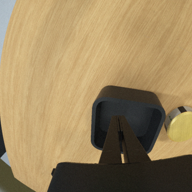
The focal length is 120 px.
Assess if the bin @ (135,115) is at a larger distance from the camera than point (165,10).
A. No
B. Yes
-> B
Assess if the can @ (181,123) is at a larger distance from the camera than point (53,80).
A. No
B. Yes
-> A
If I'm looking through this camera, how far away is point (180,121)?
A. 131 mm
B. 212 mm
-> B
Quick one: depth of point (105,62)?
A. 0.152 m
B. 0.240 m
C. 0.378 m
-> B
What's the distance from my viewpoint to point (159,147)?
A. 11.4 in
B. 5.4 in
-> A
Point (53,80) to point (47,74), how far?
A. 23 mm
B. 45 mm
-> A
